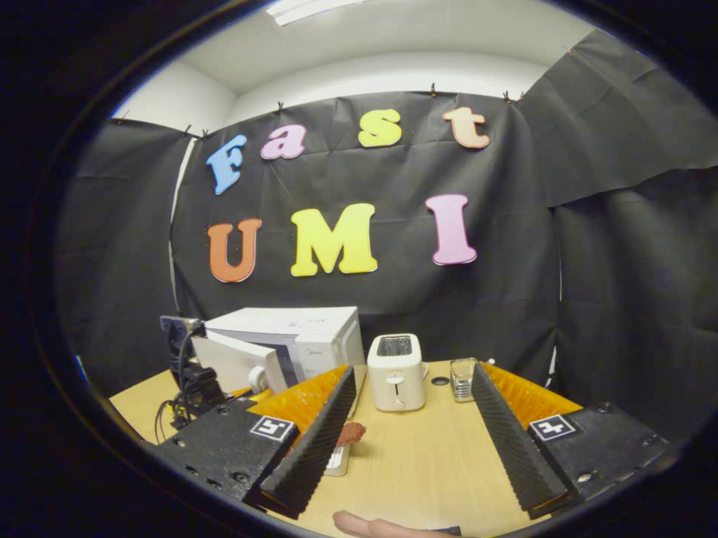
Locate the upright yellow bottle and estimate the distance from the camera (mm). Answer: Not in frame
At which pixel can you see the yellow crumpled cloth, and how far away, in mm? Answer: Not in view
Check whether the camera can see a toaster. Answer: Yes
